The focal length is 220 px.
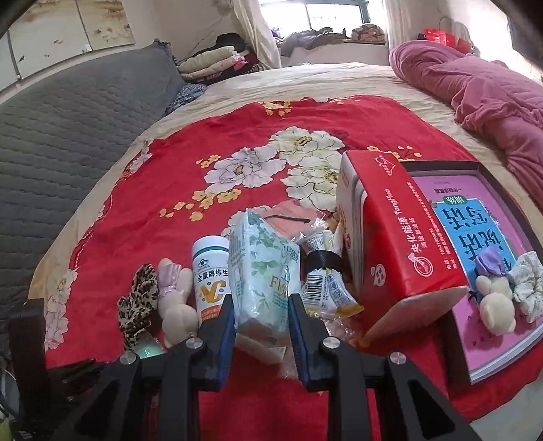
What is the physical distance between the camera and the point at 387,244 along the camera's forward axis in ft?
0.474

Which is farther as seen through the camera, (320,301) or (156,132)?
(156,132)

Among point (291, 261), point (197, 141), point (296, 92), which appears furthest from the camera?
point (296, 92)

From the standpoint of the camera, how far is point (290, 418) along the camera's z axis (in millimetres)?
122

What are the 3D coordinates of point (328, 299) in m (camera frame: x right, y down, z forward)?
(0.051, 0.068, 0.183)

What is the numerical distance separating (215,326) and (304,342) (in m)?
0.039

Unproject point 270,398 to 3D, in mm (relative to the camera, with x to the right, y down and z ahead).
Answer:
(1, 143, 138)

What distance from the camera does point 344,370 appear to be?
0.057 metres

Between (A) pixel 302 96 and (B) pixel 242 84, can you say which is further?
(B) pixel 242 84

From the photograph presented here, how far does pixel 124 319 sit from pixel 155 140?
0.610m

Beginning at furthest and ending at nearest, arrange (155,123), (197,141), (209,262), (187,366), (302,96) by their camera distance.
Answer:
1. (155,123)
2. (302,96)
3. (197,141)
4. (209,262)
5. (187,366)

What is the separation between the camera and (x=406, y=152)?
364 mm

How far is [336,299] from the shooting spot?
18.1 centimetres

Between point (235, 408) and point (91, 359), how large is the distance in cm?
20.8

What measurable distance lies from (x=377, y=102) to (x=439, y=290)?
2.086 feet

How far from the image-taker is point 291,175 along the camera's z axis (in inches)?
14.31

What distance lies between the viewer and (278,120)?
550mm

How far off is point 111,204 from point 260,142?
41.1 cm

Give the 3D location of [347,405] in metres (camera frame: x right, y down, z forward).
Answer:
(0.022, 0.050, 0.042)

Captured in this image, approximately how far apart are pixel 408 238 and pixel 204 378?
0.155 metres

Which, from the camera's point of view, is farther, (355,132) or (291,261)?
(355,132)

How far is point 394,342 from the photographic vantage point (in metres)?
0.155

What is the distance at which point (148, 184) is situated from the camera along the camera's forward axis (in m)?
0.472
